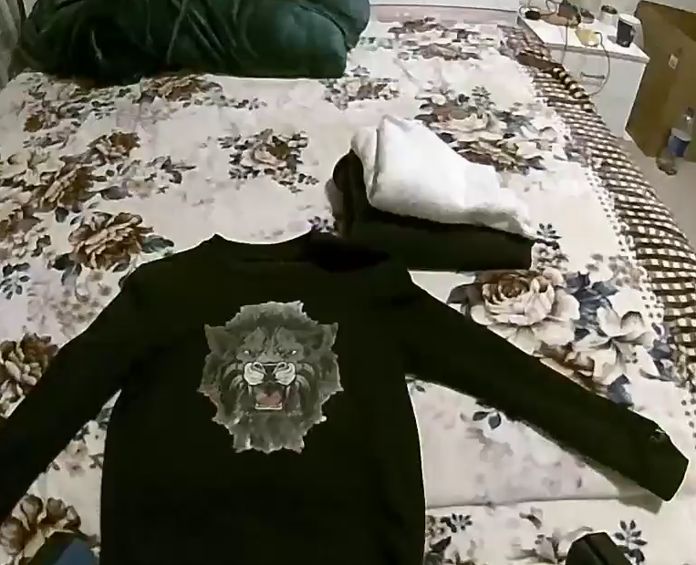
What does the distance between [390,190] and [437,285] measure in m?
0.195

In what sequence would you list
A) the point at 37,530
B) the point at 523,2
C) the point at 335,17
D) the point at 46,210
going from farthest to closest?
the point at 523,2 → the point at 335,17 → the point at 46,210 → the point at 37,530

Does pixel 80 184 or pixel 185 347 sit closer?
pixel 185 347

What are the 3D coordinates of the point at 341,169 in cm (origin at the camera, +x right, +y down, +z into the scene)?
(-1.2, -23.6, 115.3)

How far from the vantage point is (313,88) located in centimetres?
153.9

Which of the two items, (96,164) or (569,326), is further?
(96,164)

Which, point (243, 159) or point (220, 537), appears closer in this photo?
point (220, 537)

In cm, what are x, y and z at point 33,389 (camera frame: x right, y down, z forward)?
(-55.1, 17.1, 85.8)

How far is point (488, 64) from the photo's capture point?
1710mm

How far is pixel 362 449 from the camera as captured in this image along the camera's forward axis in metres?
0.809

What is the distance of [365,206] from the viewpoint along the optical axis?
40.28 inches

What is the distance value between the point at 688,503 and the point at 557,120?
42.42 inches

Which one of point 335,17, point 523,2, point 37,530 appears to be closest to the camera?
point 37,530

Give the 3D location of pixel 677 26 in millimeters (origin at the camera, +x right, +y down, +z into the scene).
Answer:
(1539, -1277, 2128)

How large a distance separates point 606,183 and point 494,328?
586 millimetres

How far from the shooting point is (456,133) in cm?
138.8

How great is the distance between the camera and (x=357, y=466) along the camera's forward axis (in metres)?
0.794

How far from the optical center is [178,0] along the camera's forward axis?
146.1 cm

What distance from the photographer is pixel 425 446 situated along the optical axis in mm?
816

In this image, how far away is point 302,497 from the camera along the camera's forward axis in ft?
2.506

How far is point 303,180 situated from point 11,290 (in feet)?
2.219

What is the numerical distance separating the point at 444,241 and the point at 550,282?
0.732 feet

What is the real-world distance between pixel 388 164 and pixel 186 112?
70.1 centimetres
